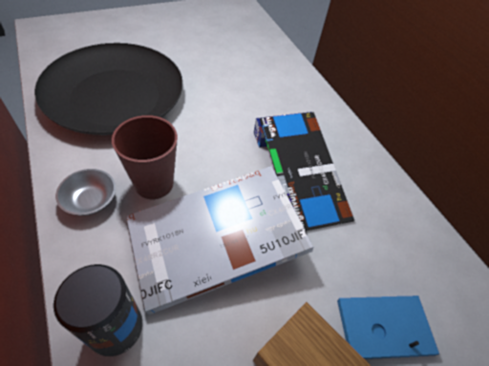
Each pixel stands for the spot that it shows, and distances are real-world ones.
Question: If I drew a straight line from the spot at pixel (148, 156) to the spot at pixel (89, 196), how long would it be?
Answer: ~10.8 cm.

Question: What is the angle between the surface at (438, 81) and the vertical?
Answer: ~0°.

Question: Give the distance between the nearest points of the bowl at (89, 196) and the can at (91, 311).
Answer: ~12.6 cm.

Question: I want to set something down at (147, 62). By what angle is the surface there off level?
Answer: ~27°.

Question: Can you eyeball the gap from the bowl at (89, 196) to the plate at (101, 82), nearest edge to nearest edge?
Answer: ~7.0 cm.

